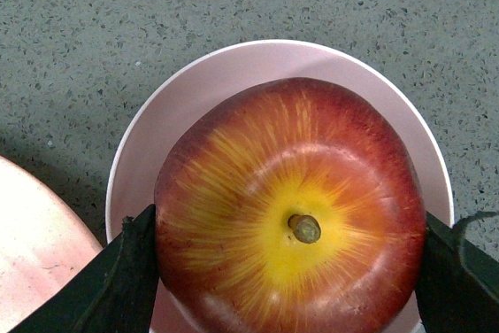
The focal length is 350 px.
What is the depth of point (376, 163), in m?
0.08
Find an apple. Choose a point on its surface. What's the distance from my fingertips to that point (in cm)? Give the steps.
Where the fingertips would meet: pixel (282, 217), depth ≈ 10.2 cm
Apple: pixel (289, 228), depth ≈ 8.2 cm
Ahead = object depth - fingertip depth = 8.2 - 10.2 = -2.0 cm
Right of the fingertips ≈ 0.0 cm
Down from the fingertips ≈ -0.1 cm
Straight-line distance = √(ahead² + right² + down²) = √((-2.0)² + 0.0² + (-0.1)²) = 2.0 cm
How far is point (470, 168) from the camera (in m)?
0.18
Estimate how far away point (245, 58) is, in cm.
13.1
